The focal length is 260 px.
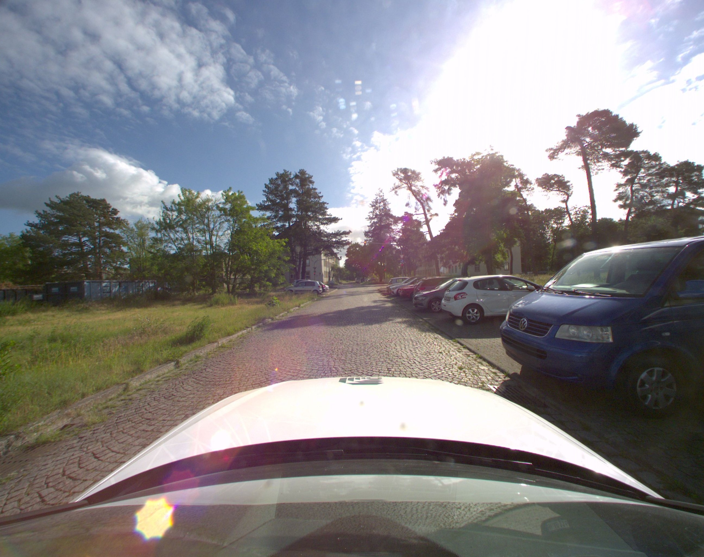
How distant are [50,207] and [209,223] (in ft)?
149

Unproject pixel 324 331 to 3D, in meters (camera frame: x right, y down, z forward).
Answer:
(-0.93, 1.56, 7.69)

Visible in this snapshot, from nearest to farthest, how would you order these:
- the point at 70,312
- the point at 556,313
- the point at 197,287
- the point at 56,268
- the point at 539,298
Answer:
the point at 556,313, the point at 539,298, the point at 70,312, the point at 197,287, the point at 56,268

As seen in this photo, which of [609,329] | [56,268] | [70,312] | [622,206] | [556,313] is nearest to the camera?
[609,329]

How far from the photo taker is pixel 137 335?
6.71 m

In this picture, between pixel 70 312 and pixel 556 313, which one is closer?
pixel 556 313

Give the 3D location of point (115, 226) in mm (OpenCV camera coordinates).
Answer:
(-49219, -10122, 53615)

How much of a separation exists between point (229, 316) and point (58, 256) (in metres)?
60.6

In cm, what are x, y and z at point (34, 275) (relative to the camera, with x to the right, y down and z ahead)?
(-5206, -21, 4251)

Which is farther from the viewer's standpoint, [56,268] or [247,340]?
[56,268]

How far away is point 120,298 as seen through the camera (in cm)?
1926

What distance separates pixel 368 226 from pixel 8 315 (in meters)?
64.2

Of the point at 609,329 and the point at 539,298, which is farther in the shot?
the point at 539,298

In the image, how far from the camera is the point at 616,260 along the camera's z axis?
14.4ft

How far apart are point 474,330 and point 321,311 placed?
7484 millimetres

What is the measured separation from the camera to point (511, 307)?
13.8 feet

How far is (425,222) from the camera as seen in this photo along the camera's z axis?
1696 inches

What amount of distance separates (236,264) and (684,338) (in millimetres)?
27614

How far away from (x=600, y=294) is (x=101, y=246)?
212ft

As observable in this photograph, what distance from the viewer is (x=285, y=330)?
8.34 meters

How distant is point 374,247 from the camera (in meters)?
67.0

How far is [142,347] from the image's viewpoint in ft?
19.0

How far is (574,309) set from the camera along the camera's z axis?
3.19 metres
